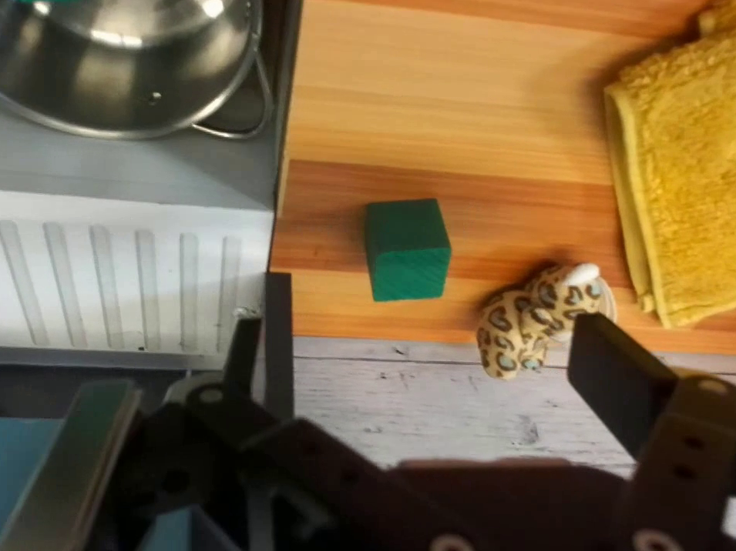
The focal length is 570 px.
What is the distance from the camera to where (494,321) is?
266 mm

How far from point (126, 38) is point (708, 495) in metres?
0.265

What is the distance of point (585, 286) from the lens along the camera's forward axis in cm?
24.8

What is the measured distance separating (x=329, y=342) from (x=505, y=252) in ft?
0.320

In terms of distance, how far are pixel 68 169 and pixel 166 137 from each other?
44 mm

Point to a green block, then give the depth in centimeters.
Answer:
[408,248], 21.4 centimeters

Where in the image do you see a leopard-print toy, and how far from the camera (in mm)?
(505,333), 262 mm

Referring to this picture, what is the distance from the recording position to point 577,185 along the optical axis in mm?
234

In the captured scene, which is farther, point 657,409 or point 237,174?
point 237,174

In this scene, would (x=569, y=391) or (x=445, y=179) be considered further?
(x=569, y=391)

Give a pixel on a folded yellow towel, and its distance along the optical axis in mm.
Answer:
(721, 159), 216 mm

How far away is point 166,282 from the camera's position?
9.74 inches

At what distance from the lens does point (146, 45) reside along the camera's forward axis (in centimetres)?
24.7

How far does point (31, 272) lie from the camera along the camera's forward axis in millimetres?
235

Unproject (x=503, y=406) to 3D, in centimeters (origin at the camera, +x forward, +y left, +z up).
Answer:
(28.8, -6.7, -6.6)

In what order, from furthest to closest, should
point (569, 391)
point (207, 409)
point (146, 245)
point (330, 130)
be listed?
point (569, 391)
point (146, 245)
point (330, 130)
point (207, 409)

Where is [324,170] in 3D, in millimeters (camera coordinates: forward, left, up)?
(215, 17, 40)

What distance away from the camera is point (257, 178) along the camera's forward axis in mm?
238

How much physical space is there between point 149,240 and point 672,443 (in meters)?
0.200

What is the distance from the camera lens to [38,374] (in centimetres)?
27.3
